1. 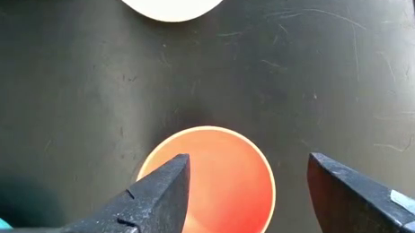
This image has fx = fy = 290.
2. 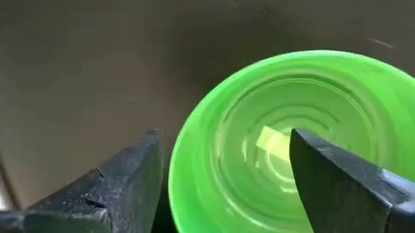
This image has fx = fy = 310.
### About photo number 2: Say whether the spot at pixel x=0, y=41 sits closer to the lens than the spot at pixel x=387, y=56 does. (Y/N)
N

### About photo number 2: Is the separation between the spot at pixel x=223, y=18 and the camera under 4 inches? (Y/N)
N

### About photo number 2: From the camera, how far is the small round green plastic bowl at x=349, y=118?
6.3 inches

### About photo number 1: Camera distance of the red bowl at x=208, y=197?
14.3 inches

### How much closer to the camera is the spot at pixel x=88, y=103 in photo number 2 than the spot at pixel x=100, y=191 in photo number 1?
7.2 inches

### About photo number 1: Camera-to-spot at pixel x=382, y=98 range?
16.1 inches

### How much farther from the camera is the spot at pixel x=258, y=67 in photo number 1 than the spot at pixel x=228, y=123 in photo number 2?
8.6 inches

